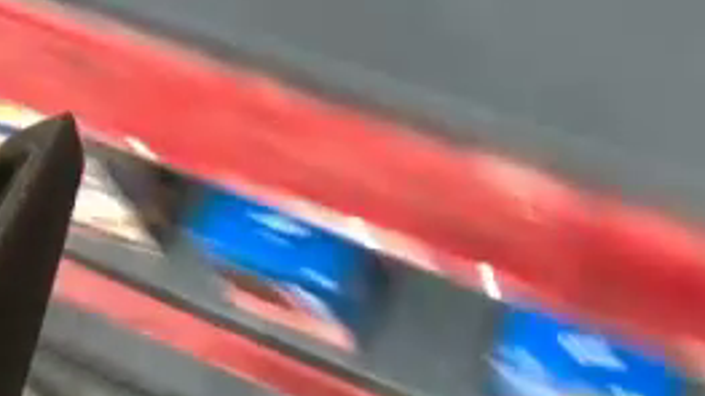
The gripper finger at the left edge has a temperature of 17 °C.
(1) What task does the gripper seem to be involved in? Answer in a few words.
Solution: Handling packaged items on a shelf
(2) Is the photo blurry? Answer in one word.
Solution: Yes
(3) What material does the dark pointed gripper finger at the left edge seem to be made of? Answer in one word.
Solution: Plastic
(4) What's the z-distance of the surface at (320, 145) from the camera? No need to be exact. Reply in plain English.
Solution: 242 mm or so.
(5) Depth to the surface at (564, 258), please. No need to be exact. Reply in plain English.
Solution: Looks like 230 mm.
(6) How far is the surface at (135, 62) located from the red lip @ (392, 132)? No need to be exact. Reply in plain English.
Solution: 80 mm
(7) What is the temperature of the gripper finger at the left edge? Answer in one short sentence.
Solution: The gripper finger's temperature is 17 °C.
